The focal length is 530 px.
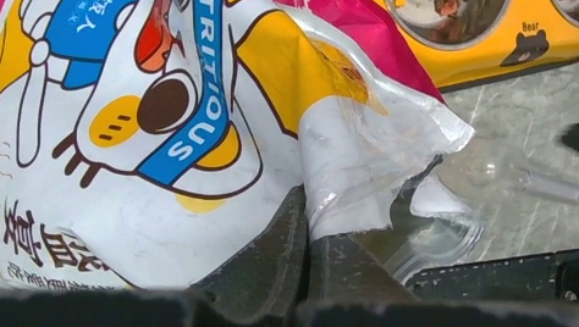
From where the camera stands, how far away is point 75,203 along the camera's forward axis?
0.585ft

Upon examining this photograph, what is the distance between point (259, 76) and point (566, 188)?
1.722 feet

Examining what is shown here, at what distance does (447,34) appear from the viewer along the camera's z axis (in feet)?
1.496

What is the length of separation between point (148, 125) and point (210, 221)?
0.037m

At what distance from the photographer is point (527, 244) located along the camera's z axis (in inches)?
22.03

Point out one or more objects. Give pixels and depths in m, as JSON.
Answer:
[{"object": "yellow feeder", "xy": [507, 39], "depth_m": 0.453}, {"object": "bag", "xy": [106, 62], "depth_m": 0.179}]

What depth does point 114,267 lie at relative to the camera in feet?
0.566

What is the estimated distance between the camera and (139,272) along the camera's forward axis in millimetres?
169

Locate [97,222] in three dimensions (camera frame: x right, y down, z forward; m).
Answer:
(-0.060, 0.019, 0.174)

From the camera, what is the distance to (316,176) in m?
0.130

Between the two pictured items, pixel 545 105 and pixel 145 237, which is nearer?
pixel 145 237

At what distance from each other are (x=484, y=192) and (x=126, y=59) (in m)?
0.439

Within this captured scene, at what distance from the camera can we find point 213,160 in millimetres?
164

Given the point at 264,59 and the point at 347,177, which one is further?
the point at 264,59

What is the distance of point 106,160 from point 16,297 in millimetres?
145

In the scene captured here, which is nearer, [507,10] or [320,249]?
[320,249]

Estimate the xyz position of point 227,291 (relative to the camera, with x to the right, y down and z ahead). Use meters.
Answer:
(-0.009, 0.019, 0.081)

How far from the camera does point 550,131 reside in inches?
21.49
